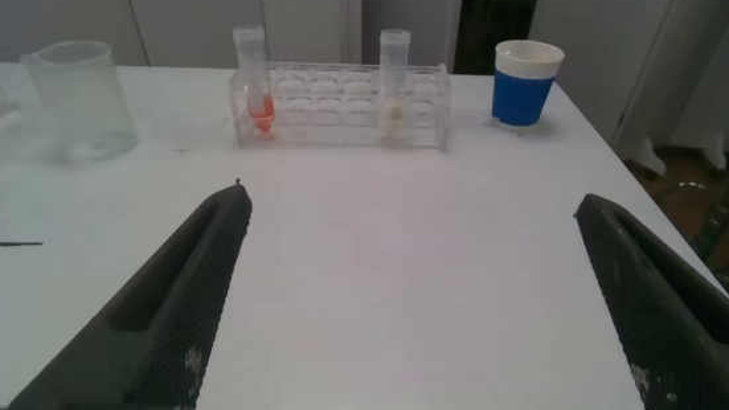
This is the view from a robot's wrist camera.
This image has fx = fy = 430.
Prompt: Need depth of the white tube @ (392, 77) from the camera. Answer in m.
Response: 0.465 m

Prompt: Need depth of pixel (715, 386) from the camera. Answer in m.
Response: 0.067 m

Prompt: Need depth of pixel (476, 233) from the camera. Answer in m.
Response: 0.374 m

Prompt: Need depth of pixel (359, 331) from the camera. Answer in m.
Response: 0.293 m

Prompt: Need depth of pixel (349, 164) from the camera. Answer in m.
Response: 0.462 m

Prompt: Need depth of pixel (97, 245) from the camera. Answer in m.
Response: 0.362 m

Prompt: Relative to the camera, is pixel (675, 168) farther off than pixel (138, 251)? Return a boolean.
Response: true

